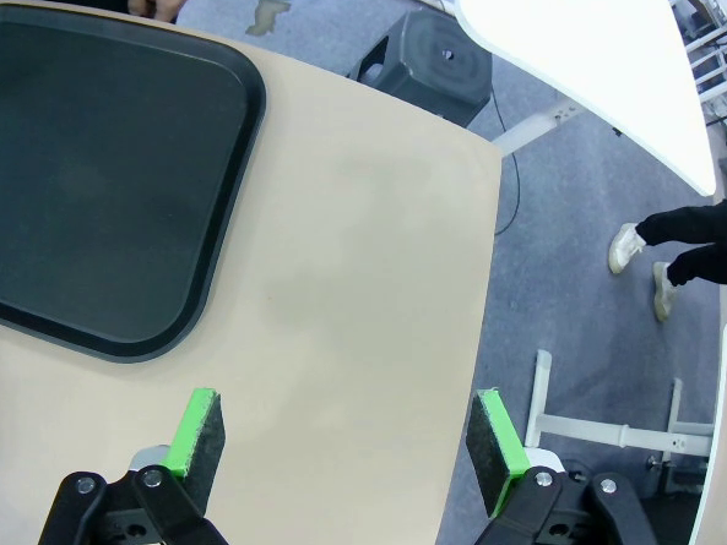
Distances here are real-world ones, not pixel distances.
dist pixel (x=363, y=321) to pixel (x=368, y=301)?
About 17 mm
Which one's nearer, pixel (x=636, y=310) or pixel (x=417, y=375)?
Pixel (x=417, y=375)
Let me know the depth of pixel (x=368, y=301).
About 359 mm
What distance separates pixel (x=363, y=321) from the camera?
About 354 mm
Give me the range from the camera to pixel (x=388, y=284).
About 367 mm
